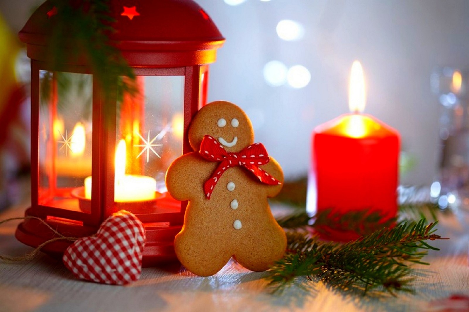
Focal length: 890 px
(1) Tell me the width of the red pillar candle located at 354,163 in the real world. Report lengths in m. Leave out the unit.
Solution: 0.068
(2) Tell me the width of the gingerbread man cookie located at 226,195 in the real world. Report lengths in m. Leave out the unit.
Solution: 0.072
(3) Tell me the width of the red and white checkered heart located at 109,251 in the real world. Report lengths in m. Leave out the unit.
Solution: 0.053
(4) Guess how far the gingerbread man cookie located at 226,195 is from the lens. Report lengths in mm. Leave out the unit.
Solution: 597
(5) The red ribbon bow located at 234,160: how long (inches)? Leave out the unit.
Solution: 2.2
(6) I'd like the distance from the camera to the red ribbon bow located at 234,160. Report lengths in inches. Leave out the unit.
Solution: 23.4
